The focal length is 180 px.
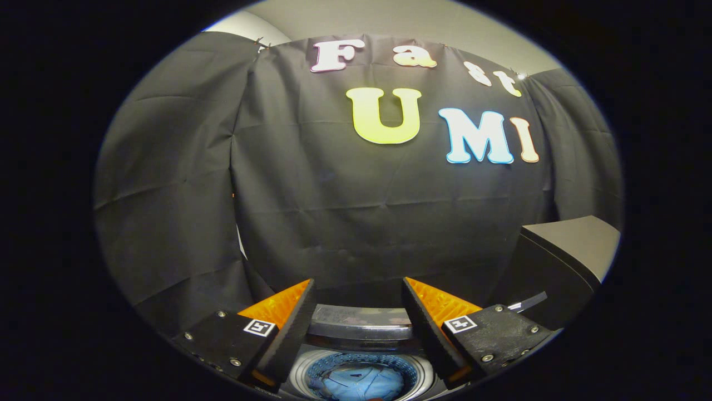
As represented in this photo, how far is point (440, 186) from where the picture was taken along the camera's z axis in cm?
70.4

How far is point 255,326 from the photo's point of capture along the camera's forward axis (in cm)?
6.1

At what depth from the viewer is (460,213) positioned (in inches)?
28.08

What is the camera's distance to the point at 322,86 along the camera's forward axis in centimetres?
61.2

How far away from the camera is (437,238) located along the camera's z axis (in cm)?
73.4

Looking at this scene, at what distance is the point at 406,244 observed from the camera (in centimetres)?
73.7

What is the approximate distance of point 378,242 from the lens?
2.390 feet

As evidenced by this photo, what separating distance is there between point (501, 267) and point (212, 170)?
140.0 cm

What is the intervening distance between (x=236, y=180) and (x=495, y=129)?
1140 millimetres

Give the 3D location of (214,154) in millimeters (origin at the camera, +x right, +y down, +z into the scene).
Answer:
(-506, -210, 448)

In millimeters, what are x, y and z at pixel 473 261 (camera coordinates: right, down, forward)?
(554, 304, 743)

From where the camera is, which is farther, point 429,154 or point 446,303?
point 429,154

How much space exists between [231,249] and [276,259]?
0.620 ft

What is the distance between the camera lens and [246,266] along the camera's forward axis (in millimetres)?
581

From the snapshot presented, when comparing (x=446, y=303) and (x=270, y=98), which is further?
(x=270, y=98)

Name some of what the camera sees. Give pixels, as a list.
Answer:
- washer (361, 334)
- dark box (567, 262)

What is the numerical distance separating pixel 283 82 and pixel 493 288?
5.379 feet
